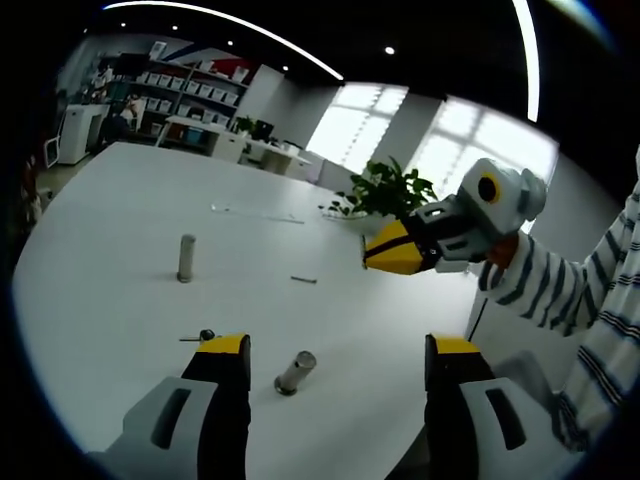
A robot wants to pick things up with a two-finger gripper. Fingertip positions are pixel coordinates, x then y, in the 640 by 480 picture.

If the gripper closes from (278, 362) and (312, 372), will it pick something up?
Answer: Yes

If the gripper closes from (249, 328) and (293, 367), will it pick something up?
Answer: No

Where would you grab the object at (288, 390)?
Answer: [[280, 368], [310, 377]]

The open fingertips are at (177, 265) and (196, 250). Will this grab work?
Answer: Yes

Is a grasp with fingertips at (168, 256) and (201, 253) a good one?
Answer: Yes

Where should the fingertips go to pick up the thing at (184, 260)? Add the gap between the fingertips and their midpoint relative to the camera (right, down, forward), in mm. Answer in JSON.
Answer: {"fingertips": [[171, 255], [200, 259]], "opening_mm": 42, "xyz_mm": [-193, 16, 227]}

